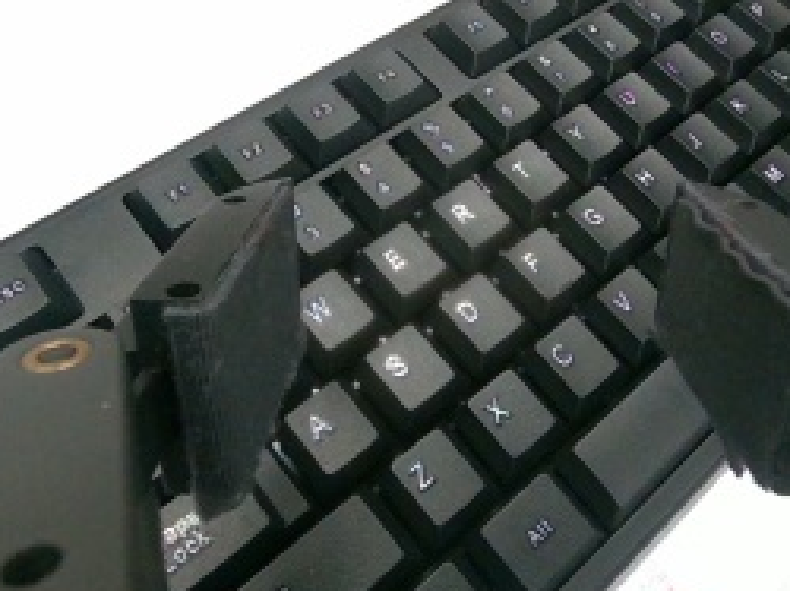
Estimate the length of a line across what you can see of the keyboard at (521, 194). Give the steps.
Real size ≈ 13.2 cm
Opposite edges: (425, 16), (687, 503)
Apparent size = √((687 − 425)² + (503 − 16)²) = 553 px
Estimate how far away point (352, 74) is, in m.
0.167
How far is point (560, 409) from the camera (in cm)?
13.9
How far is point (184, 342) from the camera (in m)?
0.075
